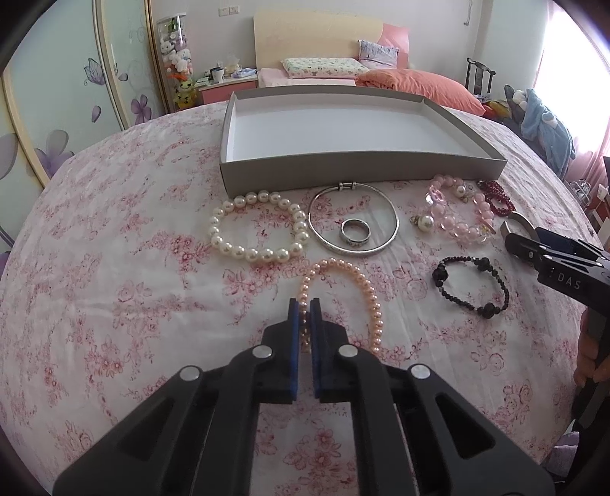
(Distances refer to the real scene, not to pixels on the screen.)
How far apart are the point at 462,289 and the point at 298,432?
0.449ft

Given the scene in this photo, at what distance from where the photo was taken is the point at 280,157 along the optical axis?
6.18 inches

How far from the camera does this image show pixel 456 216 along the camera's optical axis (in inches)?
6.98

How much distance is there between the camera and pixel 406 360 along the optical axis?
110 mm

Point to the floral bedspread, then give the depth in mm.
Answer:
[114, 286], 129 mm

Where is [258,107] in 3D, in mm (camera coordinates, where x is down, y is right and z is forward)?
(-202, -66, 287)

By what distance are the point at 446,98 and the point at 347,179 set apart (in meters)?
1.28

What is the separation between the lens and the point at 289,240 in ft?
0.52

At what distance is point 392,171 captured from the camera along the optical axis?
18.6cm

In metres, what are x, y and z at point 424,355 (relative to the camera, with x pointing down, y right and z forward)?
(0.061, 0.069, 0.111)

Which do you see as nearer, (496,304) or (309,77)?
(496,304)

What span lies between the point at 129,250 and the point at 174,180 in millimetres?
86

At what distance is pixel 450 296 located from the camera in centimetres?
12.8

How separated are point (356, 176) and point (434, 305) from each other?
11.8 centimetres

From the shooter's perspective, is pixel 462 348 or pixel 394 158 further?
pixel 394 158

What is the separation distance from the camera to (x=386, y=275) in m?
0.14

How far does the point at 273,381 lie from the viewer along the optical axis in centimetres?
6.3
